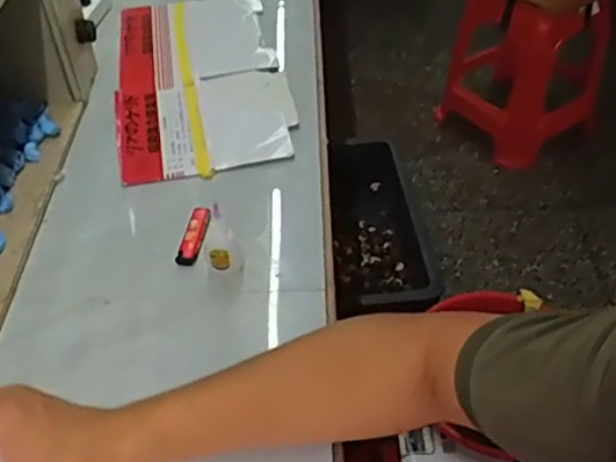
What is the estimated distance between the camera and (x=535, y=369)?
1.313 feet

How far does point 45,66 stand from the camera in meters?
0.820

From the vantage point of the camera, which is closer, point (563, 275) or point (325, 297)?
point (325, 297)

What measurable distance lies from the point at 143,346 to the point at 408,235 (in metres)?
0.720

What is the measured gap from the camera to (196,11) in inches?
40.76

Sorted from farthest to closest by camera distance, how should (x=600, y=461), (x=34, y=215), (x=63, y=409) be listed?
1. (x=34, y=215)
2. (x=63, y=409)
3. (x=600, y=461)

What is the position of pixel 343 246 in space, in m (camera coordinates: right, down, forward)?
(0.063, 0.028, 1.200)

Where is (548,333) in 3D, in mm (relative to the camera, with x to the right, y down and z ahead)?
(147, 63, 418)

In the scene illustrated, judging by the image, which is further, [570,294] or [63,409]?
[570,294]

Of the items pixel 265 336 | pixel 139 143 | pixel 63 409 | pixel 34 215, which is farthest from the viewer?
pixel 139 143

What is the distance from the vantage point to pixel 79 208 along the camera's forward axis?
29.84 inches

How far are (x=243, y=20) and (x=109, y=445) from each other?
732mm

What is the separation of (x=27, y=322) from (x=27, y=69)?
1.083 ft

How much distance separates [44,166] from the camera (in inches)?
31.20

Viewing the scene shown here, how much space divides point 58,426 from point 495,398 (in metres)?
0.290

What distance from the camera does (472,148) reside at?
6.086ft

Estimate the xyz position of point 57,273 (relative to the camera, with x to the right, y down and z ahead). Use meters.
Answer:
(-0.253, 0.043, 0.685)

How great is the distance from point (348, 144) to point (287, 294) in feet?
2.253

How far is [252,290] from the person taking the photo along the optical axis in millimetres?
663

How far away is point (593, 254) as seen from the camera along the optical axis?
160.8cm

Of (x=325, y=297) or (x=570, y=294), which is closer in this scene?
(x=325, y=297)

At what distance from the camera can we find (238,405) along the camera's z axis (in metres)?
0.489

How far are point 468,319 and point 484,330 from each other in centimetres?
4.0
